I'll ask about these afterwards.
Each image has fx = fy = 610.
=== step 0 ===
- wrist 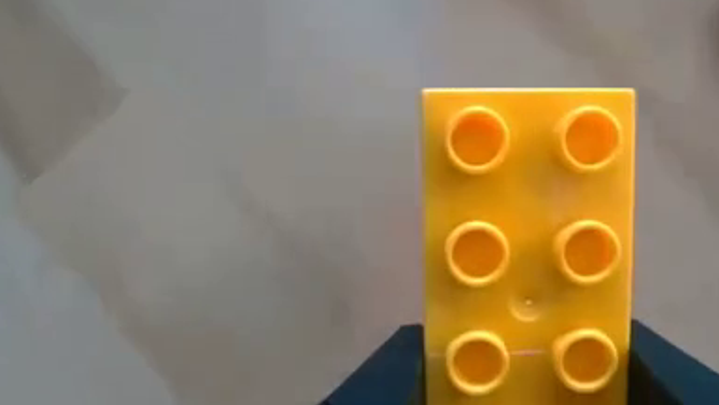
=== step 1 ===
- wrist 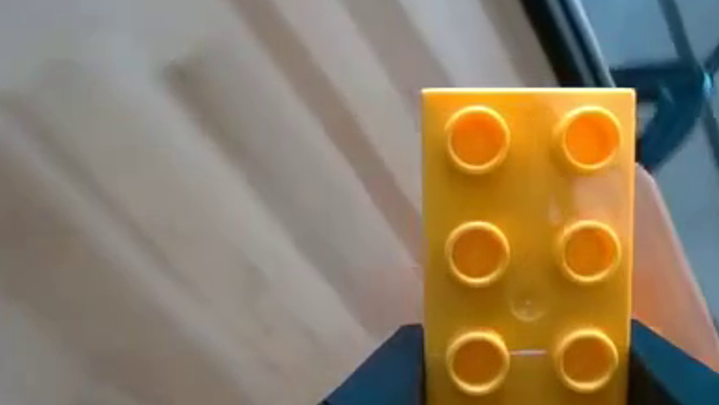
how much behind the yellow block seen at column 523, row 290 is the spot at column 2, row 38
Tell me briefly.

Roughly 14.5 cm.

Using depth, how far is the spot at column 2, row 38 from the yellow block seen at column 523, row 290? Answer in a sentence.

That's roughly 21.5 cm.

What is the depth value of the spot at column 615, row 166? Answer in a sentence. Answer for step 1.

I'd say 8.4 cm.

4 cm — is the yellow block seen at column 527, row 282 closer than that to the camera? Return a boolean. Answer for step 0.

false

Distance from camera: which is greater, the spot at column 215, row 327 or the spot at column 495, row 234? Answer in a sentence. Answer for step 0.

The spot at column 215, row 327 is farther.

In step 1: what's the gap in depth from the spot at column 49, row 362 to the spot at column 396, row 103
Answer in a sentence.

The gap is 6.7 cm.

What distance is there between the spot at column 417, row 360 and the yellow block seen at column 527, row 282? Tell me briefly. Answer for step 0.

Around 2.0 cm, point to point.

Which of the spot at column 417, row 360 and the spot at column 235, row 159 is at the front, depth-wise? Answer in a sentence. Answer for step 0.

Pretty sure it's the spot at column 417, row 360.

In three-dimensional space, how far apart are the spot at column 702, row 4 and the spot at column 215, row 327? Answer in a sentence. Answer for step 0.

That's roughly 13.6 cm.

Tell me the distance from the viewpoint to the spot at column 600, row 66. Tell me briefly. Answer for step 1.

About 35.0 cm.

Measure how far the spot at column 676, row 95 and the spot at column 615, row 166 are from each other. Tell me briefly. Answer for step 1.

Estimated: 33.9 cm.

